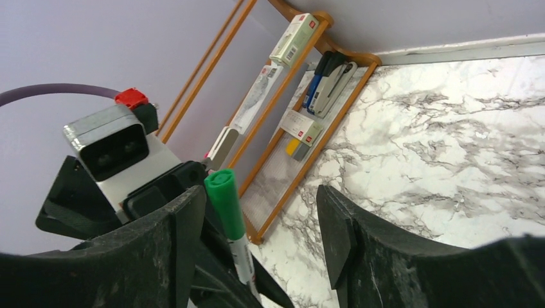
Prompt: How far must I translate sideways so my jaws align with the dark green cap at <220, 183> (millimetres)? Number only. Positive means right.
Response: -16

